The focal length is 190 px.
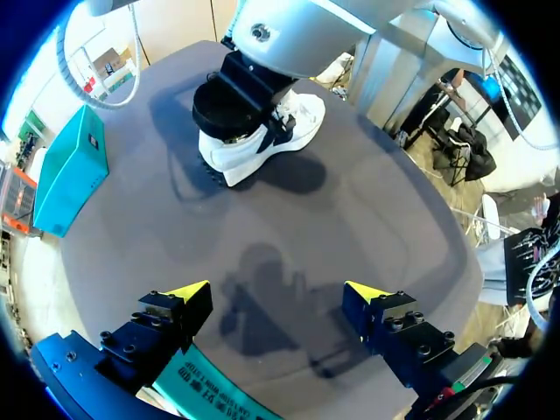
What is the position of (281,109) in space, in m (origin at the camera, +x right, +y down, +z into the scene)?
(0.005, -0.181, 0.286)

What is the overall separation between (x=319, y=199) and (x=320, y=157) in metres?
0.095

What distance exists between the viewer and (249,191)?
332mm

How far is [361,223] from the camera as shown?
32.2cm

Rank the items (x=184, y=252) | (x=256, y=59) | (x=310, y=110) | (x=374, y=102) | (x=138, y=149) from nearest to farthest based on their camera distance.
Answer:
(x=256, y=59), (x=184, y=252), (x=310, y=110), (x=138, y=149), (x=374, y=102)

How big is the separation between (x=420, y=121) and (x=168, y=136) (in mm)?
1664

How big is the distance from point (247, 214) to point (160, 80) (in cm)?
69.0

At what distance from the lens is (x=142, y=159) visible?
349 millimetres

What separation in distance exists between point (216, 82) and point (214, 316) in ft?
1.085

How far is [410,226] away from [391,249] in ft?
0.263

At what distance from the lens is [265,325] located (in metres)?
0.261

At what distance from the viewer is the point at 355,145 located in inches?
14.94

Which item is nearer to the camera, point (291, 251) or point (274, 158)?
point (291, 251)

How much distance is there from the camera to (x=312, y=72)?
0.125m

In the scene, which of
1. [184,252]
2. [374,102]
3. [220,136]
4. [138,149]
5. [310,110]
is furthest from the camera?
[374,102]

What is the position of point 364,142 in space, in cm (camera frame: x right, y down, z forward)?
(20.5, -17.2, 38.5)

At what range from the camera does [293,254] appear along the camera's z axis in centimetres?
30.0

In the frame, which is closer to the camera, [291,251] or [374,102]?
[291,251]

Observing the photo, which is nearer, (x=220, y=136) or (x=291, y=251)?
(x=220, y=136)

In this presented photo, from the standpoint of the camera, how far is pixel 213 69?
0.476 meters

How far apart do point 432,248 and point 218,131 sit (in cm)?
46.7

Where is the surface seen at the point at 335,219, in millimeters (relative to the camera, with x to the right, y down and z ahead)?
(102, 9, 322)

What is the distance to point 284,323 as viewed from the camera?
26.3cm
